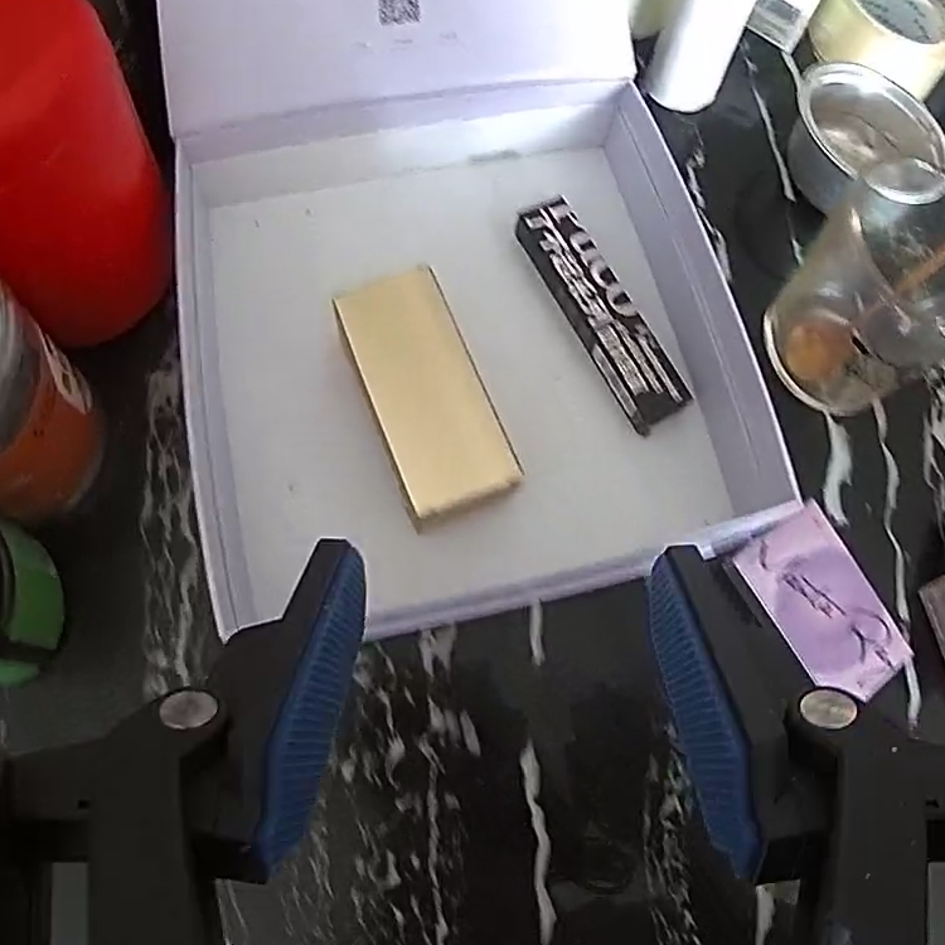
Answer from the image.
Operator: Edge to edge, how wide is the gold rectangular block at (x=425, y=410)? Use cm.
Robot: Just about 4.5 cm.
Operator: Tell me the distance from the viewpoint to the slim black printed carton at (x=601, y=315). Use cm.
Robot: Around 34.6 cm.
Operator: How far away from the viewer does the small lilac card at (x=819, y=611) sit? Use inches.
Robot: About 12.0 in.
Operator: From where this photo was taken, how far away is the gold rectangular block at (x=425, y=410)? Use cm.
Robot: Around 29.9 cm.
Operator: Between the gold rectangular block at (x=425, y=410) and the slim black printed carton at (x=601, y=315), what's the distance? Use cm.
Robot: They're about 9.7 cm apart.
